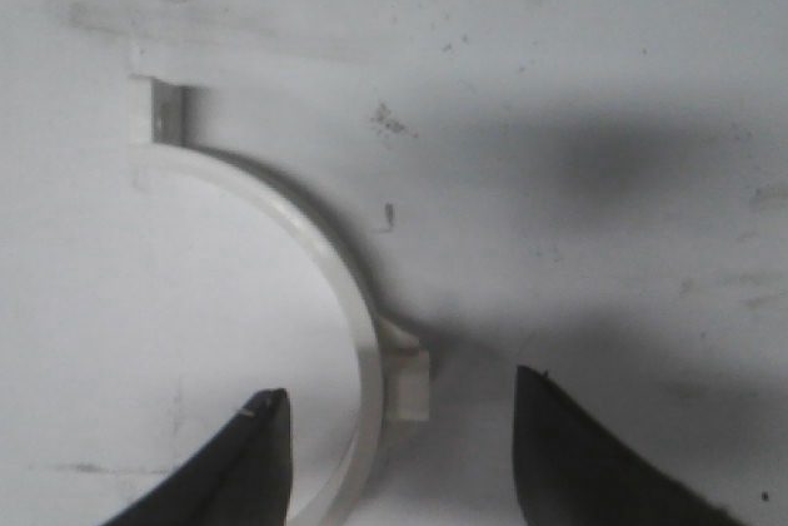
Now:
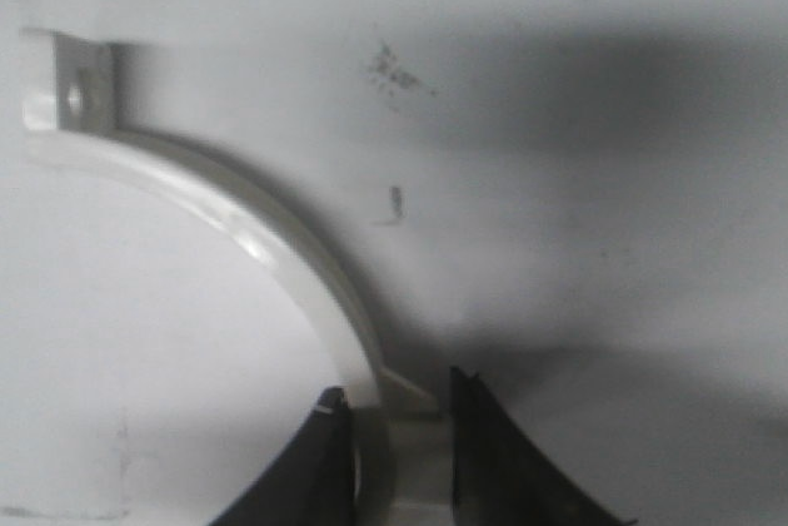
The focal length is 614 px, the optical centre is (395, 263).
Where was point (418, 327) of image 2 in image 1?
[407, 310]
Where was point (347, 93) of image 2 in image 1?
[353, 137]
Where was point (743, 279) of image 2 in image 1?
[646, 271]
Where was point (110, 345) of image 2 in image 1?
[171, 327]
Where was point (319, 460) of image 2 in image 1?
on the gripper
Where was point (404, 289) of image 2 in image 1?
[396, 281]
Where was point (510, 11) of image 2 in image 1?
[469, 80]
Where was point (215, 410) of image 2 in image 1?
[251, 379]
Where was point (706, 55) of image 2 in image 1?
[607, 110]
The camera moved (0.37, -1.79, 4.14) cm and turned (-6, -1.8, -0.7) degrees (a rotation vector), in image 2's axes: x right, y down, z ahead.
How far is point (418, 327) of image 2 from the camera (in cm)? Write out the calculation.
Match in image 1: (407, 310)
Lens distortion: small
With the camera's turn undone = (407, 310) rotated by (6, 1.8, 0.7) degrees = (426, 246)
Disparity in y = 246 - 327 = -81 px
Pixels from centre = 246 - 263 = -17 px
Depth = (focal length * move down - pixels from centre * move ahead) / disparity = (614 * (-1.79) - (-17) * 4.14) / (-81) = (-1099.06 - (-70.38)) / (-81) = -1028.68 / (-81) = 12.7 cm
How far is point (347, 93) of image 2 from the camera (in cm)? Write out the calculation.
Match in image 1: (353, 137)
Lens distortion: small
With the camera's turn undone = (353, 137) rotated by (6, 1.8, 0.7) degrees = (373, 68)
Disparity in x = 373 - 347 = 26 px
Pixels from centre = 373 - 395 = -22 px
Depth = (focal length * move right - pixels from centre * move ahead) / disparity = (614 * 0.37 - (-22) * 4.14) / 26 = (227.18 - (-91.08)) / 26 = 318.26 / 26 = 12.2 cm
